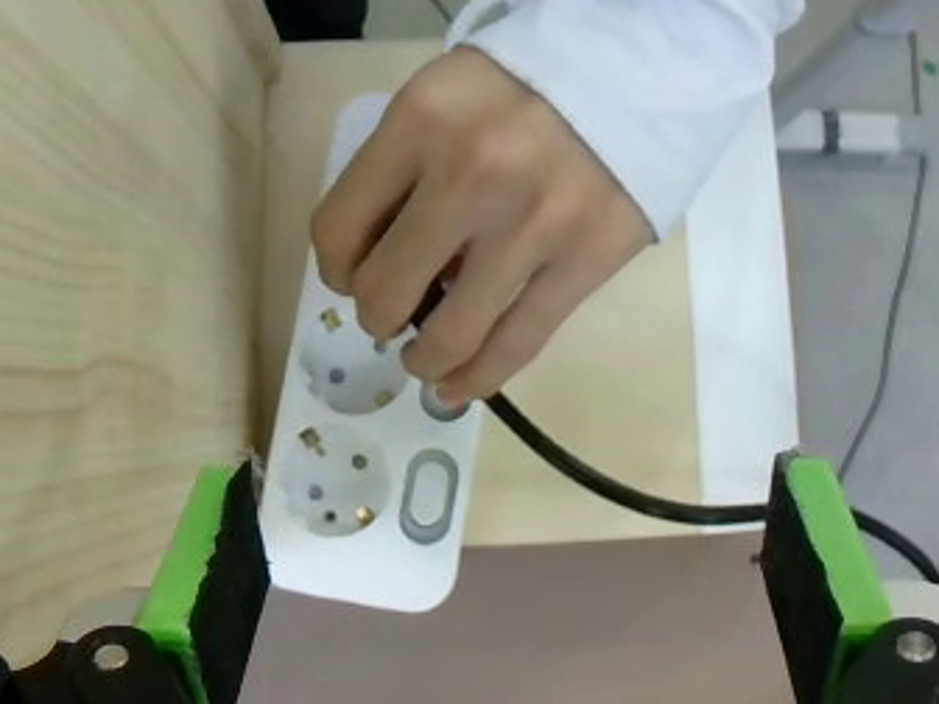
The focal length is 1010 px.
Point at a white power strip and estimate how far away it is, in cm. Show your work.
Location: (370, 465)
Endpoints: (274, 420), (472, 453)
Size in pixels = √((472 - 274)² + (453 - 420)²) = 201 px
True size ≈ 6.8 cm
Distance from the camera = focal length · true size / size in pixels = 1010 · 6.8 / 201 = 34.2 cm
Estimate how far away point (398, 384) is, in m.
0.334
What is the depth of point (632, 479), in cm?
36.7
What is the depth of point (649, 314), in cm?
37.8
